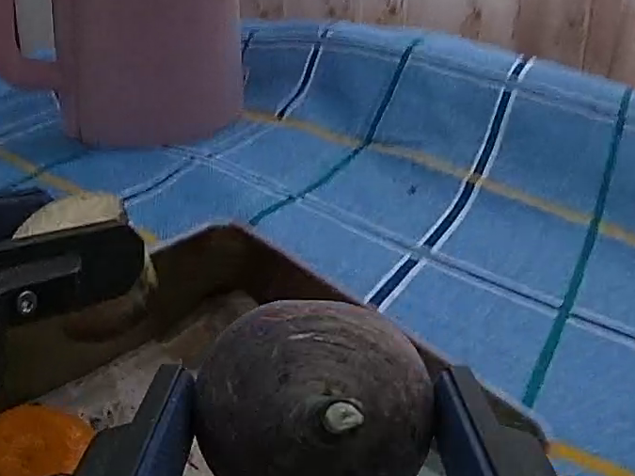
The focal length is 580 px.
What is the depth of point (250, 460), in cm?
10.0
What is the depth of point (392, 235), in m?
0.30
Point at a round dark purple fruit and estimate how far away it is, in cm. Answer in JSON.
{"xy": [316, 423], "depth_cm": 9.7}
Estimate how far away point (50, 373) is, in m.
0.19
